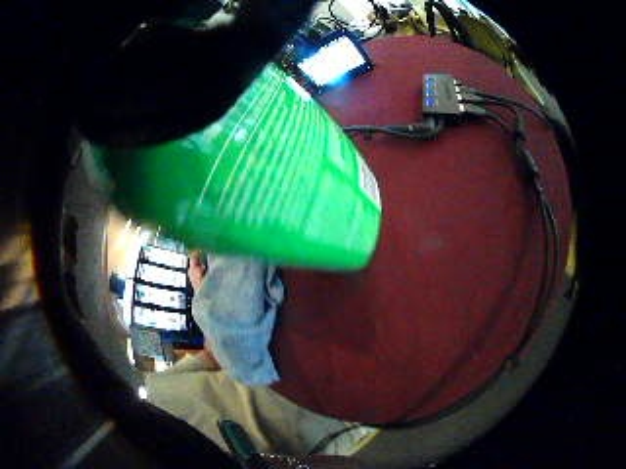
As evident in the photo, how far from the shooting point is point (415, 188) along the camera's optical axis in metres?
0.097

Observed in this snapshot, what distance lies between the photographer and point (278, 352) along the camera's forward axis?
13.2 centimetres

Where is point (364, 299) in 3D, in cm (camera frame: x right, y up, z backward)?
(3.5, -5.6, -10.1)

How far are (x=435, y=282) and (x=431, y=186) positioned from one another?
0.067 metres

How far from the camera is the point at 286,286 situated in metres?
0.153

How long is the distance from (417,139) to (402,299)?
0.431ft

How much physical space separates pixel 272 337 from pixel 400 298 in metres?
0.149

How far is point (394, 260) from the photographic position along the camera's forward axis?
96 mm

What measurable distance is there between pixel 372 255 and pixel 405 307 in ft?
0.148

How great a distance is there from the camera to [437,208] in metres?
0.084

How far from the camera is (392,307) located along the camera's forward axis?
3.41 inches

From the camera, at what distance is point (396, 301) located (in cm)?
8.6

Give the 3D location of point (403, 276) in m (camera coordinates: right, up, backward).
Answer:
(0.059, -0.035, -0.089)

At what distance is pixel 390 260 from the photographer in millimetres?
98

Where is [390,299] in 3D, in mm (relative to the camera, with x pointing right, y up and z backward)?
(50, -51, -89)

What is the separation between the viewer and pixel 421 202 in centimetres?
9.2

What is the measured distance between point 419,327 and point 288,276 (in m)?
0.129

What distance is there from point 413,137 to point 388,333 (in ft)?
0.517
